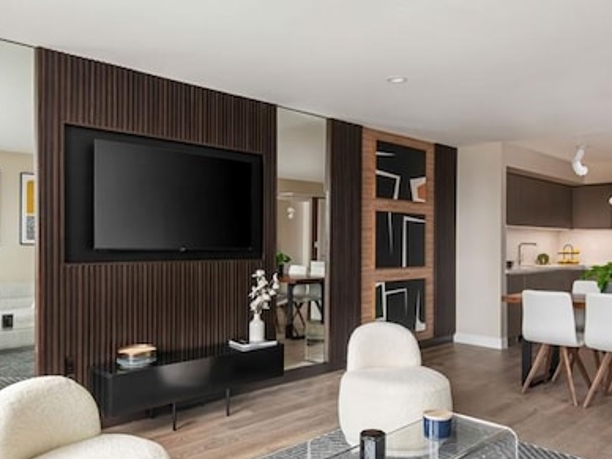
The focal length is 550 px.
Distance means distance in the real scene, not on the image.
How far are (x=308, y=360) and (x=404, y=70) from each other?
284 centimetres

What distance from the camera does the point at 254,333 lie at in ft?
14.1

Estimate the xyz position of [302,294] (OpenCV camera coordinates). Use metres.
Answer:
(-0.03, 0.65, 5.46)

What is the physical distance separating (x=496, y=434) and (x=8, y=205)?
3.08 m

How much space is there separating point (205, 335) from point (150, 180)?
126 centimetres

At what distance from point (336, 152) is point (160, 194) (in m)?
2.04

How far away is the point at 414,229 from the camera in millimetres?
6448

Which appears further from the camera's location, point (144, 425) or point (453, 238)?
point (453, 238)

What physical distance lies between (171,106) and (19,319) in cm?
181

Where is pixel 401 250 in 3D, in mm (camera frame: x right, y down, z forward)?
(1096, 239, 6260)

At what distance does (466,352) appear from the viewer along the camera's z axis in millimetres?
6174

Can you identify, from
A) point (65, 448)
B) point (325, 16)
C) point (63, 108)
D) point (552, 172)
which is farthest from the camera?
point (552, 172)

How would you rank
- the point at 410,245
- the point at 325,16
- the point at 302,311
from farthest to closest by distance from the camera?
the point at 410,245
the point at 302,311
the point at 325,16

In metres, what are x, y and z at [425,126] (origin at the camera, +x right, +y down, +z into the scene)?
(1.25, -1.07, 5.79)

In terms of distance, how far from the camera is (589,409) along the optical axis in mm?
3984

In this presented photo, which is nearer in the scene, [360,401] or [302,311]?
[360,401]

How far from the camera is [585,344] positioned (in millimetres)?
4137

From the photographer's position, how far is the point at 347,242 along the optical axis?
5.61m

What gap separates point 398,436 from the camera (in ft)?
8.14

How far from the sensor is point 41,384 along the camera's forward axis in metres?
2.20

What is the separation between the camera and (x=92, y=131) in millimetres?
3826

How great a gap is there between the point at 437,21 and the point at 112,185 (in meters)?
2.34

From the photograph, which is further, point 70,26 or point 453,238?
point 453,238
